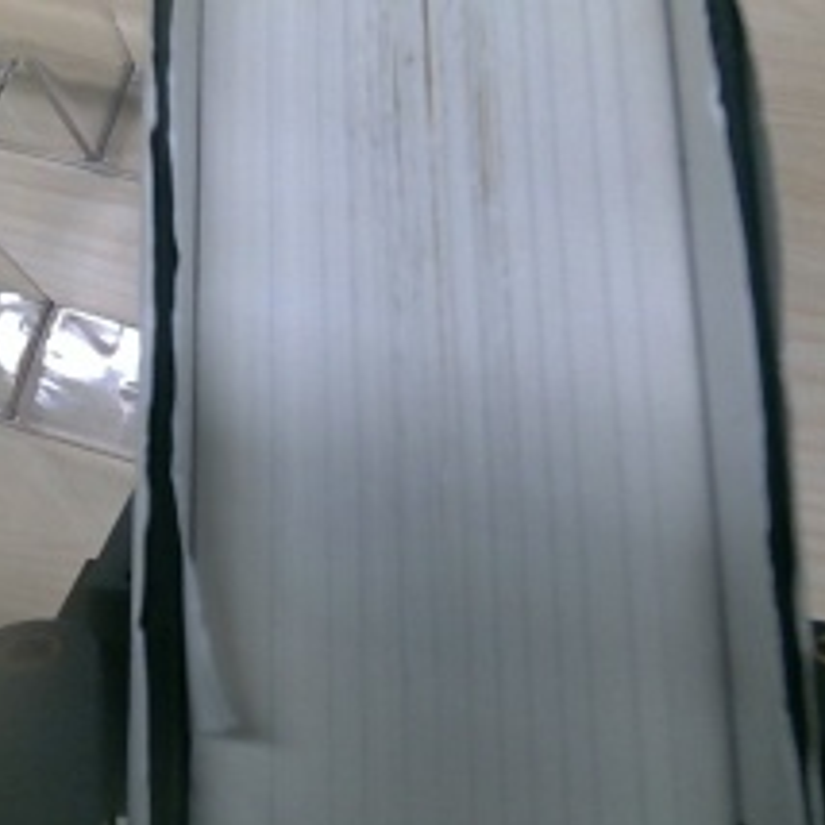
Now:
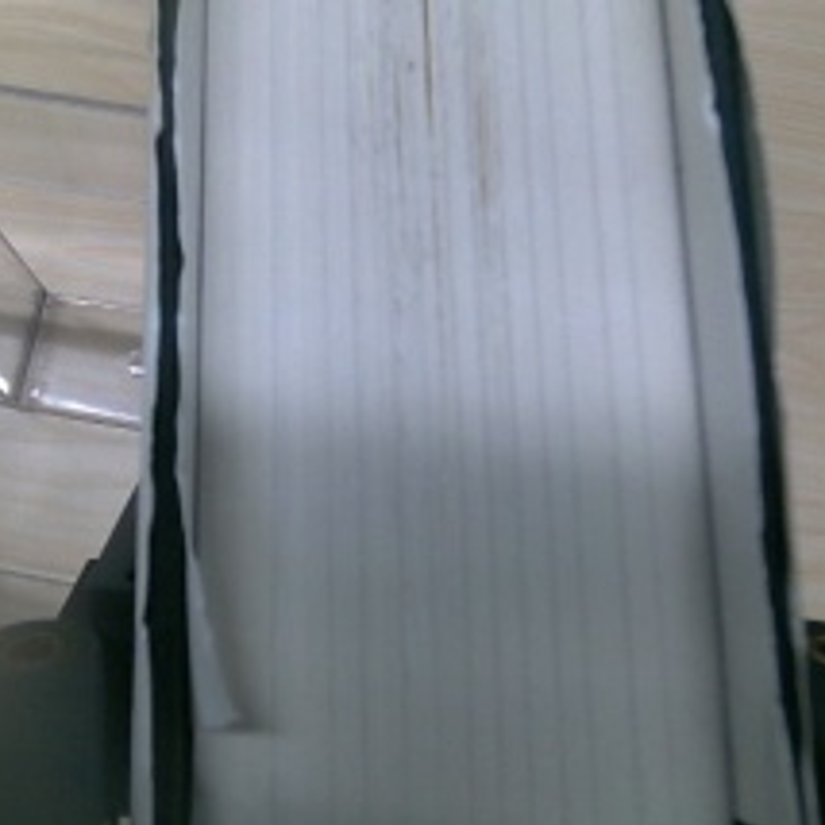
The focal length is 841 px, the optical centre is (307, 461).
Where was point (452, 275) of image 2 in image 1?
moved
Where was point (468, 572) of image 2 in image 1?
moved
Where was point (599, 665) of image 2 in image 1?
moved
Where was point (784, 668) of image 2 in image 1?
on the gripper
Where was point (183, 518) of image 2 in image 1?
on the gripper
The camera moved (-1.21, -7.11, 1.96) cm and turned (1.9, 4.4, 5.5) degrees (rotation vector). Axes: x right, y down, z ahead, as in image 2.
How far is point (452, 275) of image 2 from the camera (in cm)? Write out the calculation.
In image 1: it moved, so can't triangulate
Estimated depth ≈ 6.9 cm
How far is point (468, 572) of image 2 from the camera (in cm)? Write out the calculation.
In image 1: it moved, so can't triangulate
Estimated depth ≈ 6.6 cm
